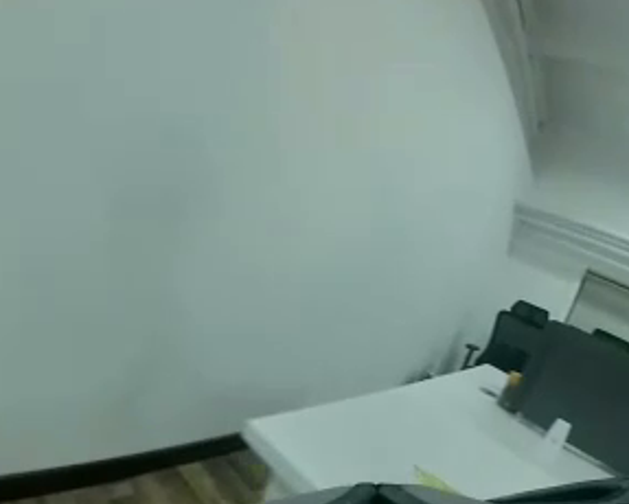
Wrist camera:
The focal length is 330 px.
Depth comparison between the spot at <211, 351> and the spot at <474, 77>: which is farther? Answer: spot at <474, 77>
The spot at <450, 204> — depth in meters? A rough figure will do. Answer: 2.0
The spot at <470, 64> is how far from the camera in meters? A rough figure will do. Answer: 1.7
How far does the camera sit from the spot at <384, 161> in meters? A rough figure will do. Answer: 1.5
which one is more distant the spot at <200, 233> or the spot at <408, 143> Answer: spot at <408, 143>
